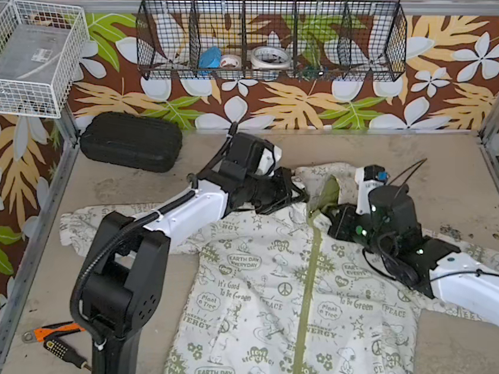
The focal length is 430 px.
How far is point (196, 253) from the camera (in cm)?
96.6
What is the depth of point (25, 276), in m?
1.008
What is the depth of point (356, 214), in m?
0.779
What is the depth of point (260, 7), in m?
0.945
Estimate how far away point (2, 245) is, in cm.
94.3
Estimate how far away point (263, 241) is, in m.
0.995
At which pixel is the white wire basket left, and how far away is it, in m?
(25, 57), 0.880 m
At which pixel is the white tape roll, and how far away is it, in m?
(261, 57), 1.001 m
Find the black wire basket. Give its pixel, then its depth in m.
(358, 32), 0.994 m
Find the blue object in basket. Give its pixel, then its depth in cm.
(210, 58), 94.6 cm
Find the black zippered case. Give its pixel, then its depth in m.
(151, 144), 1.135 m
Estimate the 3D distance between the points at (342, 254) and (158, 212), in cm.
53.8
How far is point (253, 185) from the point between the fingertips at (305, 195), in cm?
16.1
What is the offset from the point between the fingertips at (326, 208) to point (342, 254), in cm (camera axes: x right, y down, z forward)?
5.4, 11.2, 10.9
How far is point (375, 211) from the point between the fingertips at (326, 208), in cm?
20.3
